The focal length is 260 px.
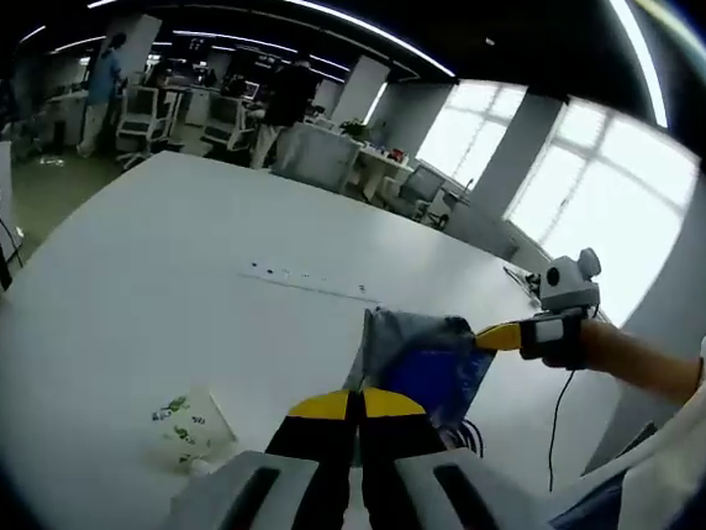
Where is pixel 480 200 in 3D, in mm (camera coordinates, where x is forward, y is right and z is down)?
(2774, 1513, -774)

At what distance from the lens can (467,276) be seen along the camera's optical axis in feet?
2.960

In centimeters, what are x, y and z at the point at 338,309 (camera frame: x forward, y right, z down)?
(47.1, -2.6, 8.1)

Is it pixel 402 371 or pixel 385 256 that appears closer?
pixel 402 371

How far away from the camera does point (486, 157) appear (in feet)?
9.286

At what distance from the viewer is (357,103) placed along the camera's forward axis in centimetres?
486.4

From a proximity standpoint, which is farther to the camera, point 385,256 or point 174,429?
point 385,256

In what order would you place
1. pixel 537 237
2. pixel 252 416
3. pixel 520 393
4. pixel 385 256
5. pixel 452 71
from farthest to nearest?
1. pixel 452 71
2. pixel 537 237
3. pixel 385 256
4. pixel 520 393
5. pixel 252 416

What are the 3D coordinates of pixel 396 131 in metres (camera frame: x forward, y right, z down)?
(4.869, 0.898, -2.776)

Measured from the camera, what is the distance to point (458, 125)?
3.377 metres

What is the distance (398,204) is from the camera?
118.86 inches

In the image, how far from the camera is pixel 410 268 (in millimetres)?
740

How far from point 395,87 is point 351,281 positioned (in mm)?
6649

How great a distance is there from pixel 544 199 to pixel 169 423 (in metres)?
2.953

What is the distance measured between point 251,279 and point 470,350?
14.44 inches

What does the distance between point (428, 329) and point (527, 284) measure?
1448mm

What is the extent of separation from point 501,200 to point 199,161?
2826mm

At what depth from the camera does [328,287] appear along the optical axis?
1.680 ft

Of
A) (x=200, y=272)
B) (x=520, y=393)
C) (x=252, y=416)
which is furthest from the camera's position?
(x=520, y=393)

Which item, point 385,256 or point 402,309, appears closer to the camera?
point 402,309

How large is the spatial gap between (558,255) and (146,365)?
2.718 metres

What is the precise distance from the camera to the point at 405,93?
490.7 centimetres

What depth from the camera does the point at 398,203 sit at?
3025mm
